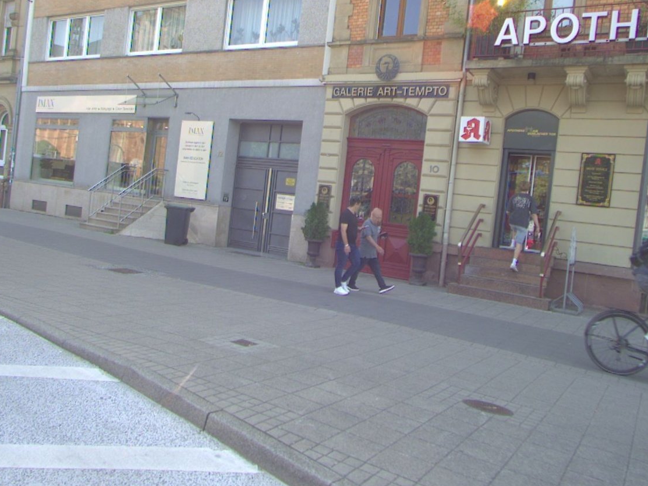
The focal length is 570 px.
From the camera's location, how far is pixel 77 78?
773 inches

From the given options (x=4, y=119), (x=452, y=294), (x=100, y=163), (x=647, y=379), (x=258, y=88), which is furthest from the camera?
(x=4, y=119)

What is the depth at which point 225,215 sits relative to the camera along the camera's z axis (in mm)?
16552

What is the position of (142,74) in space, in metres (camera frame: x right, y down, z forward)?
(-5.81, -5.18, 18.02)

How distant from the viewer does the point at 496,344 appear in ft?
23.8

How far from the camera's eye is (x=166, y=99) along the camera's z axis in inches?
688

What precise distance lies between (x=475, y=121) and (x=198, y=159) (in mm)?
8314

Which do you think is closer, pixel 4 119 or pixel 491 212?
pixel 491 212

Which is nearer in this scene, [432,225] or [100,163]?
[432,225]

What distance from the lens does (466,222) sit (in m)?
12.7

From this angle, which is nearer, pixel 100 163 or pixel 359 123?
pixel 359 123

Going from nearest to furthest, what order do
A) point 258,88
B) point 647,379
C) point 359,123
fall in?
1. point 647,379
2. point 359,123
3. point 258,88

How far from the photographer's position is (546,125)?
1198 centimetres

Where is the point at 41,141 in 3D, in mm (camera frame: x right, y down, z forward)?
(-10651, -3688, 21292)

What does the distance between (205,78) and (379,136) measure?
594 centimetres

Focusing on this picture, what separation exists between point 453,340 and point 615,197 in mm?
5979

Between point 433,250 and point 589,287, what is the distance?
319 cm

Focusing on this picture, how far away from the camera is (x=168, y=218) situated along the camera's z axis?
15.3 m

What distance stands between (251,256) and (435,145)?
18.1 ft

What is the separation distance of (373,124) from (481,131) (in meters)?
3.04

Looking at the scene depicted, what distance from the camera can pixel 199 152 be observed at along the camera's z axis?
16.7m

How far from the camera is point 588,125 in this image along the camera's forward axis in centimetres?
1147

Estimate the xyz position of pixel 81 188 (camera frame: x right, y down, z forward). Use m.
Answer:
(-8.30, -1.79, 19.39)
